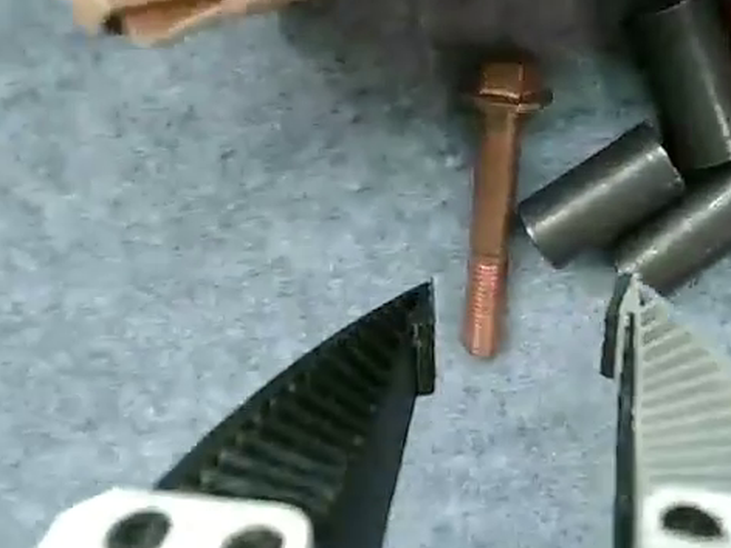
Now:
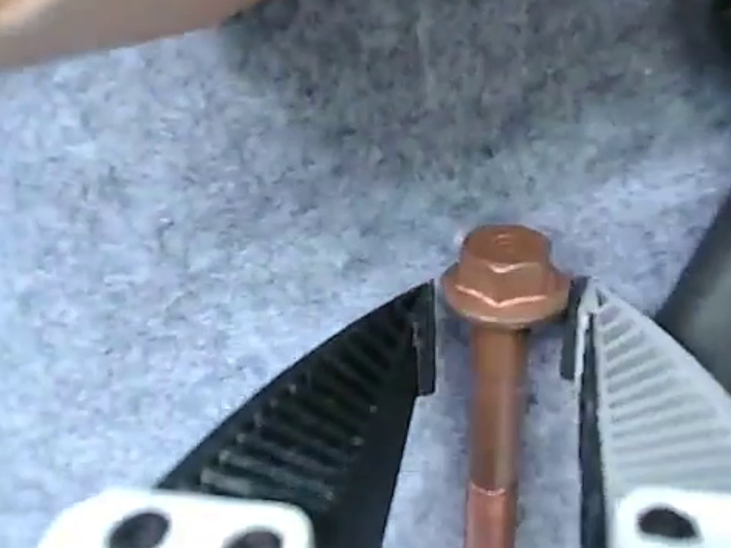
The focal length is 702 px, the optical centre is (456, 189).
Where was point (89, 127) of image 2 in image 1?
[176, 77]
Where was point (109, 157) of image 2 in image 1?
[189, 99]
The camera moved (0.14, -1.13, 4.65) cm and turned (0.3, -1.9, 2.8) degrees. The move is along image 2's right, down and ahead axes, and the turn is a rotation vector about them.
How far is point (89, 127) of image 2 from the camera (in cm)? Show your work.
Same point in image 1: (176, 77)
Lens distortion: small
Without the rotation = (176, 77) rotated by (-0.3, 1.9, -2.8) degrees = (198, 95)
Disparity in x = 198 - 89 = 109 px
Pixels from centre = 198 - 456 = -258 px
Depth = (focal length × move right - pixels from centre × move ahead) / disparity = (702 × 0.14 - (-258) × 4.65) / 109 = (98.28 - (-1199.7)) / 109 = 1297.98 / 109 = 11.9 cm
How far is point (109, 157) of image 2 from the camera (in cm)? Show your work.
Same point in image 1: (189, 99)
Lens distortion: small
Without the rotation = (189, 99) rotated by (-0.3, 1.9, -2.8) degrees = (212, 116)
Disparity in x = 212 - 109 = 103 px
Pixels from centre = 212 - 456 = -244 px
Depth = (focal length × move right - pixels from centre × move ahead) / disparity = (702 × 0.14 - (-244) × 4.65) / 103 = (98.28 - (-1134.6)) / 103 = 1232.88 / 103 = 12.0 cm
